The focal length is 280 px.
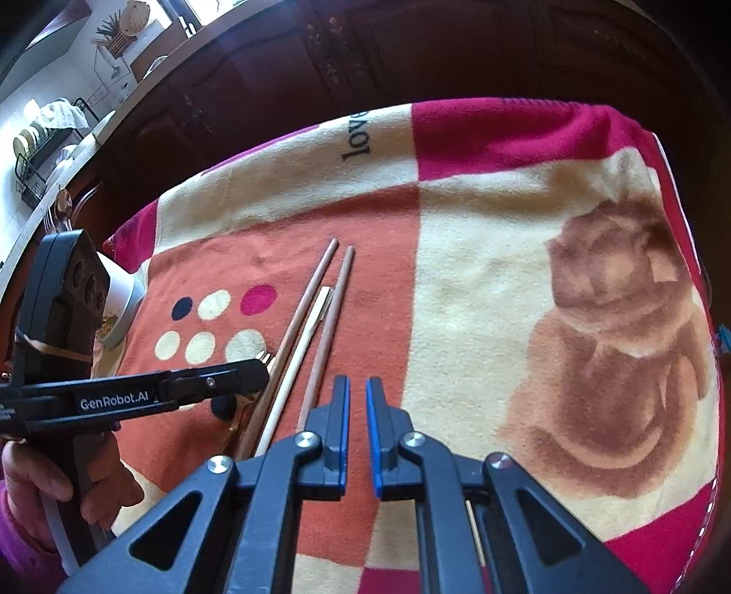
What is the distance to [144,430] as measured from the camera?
193 millimetres

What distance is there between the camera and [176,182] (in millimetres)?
706

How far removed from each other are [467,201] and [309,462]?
7.50 inches

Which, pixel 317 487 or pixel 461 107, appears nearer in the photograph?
pixel 317 487

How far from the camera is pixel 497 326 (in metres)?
0.14

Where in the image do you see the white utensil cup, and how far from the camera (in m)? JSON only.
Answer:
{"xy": [121, 301], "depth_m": 0.262}

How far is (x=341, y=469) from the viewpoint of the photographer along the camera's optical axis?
0.07m

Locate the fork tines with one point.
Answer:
(267, 359)

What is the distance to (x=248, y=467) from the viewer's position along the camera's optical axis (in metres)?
0.07

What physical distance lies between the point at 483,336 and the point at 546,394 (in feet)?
0.16

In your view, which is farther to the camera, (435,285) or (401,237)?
(401,237)

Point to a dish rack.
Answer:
[41, 151]

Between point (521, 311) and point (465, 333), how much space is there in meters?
0.04

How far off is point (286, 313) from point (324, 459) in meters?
0.13

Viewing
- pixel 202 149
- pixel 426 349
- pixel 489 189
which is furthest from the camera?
pixel 202 149

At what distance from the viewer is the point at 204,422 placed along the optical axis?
0.18 metres

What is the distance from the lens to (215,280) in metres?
0.24

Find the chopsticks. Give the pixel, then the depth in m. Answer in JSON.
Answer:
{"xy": [315, 320], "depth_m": 0.182}

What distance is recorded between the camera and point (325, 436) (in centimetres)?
8.3

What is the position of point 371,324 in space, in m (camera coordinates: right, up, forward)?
(0.012, -0.007, 0.170)

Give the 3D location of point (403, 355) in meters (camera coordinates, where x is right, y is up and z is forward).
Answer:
(0.028, -0.023, 0.154)
